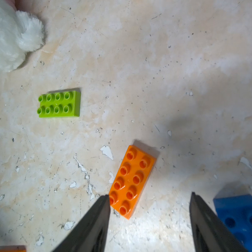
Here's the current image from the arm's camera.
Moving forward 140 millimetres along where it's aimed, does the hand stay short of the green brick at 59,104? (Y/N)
N
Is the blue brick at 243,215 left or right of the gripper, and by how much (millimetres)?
I'd say 72 millimetres to the right.
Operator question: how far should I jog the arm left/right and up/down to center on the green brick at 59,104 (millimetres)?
Correction is 111 millimetres to the left and 26 millimetres up.
